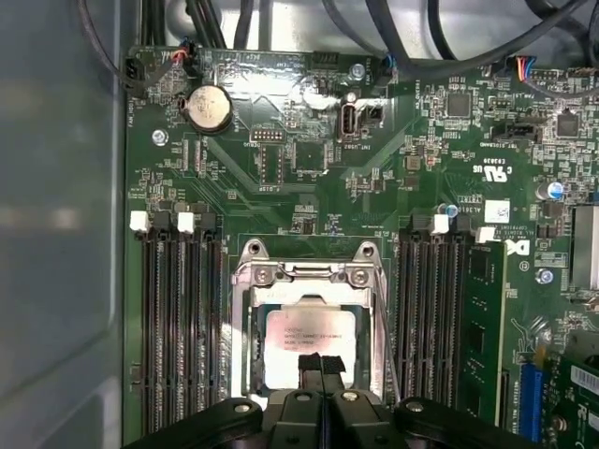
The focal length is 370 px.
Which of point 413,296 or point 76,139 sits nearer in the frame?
point 76,139

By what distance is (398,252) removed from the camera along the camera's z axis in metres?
0.18

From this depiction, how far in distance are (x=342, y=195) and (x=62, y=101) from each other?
122 mm

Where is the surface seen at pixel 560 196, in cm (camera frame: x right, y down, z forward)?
(12.9, -1.6, 18.1)

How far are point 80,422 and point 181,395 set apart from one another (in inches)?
1.75

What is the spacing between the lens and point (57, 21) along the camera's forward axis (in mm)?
126

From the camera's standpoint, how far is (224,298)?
7.07 inches

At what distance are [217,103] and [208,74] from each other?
0.02 m

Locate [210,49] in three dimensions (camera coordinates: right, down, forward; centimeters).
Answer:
(-4.3, -8.7, 17.8)

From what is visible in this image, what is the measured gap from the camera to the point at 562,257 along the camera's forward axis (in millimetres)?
191

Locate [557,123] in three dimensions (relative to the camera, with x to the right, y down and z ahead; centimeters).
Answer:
(13.3, -5.4, 18.8)

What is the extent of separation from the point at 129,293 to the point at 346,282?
105 millimetres

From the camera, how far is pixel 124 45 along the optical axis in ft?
0.57

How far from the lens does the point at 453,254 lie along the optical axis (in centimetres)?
18.2

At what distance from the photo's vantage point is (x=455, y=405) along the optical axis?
7.30 inches

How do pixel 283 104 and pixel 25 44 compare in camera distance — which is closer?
pixel 25 44

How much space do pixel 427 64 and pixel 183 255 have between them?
0.15 metres

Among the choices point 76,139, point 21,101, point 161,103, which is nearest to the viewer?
point 21,101

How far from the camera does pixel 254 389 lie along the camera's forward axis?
0.585 feet

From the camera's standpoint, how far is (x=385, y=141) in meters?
0.18

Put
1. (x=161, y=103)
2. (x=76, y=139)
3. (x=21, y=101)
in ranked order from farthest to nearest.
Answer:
(x=161, y=103) > (x=76, y=139) > (x=21, y=101)

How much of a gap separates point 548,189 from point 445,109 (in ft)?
0.21

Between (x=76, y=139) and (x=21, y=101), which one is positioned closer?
(x=21, y=101)
